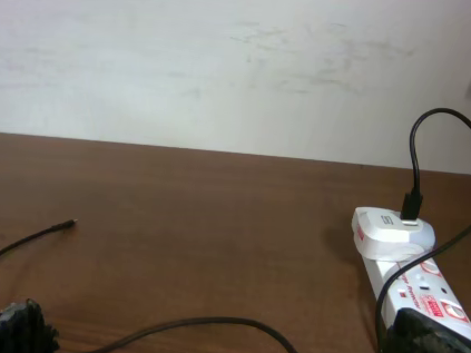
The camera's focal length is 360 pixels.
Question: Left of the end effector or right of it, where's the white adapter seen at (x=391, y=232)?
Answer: right

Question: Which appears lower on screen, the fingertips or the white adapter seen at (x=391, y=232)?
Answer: the fingertips

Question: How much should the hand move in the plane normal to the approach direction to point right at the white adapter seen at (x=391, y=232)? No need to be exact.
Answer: right 16 cm and down 11 cm

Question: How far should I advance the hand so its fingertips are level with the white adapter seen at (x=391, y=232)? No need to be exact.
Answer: about 23 cm

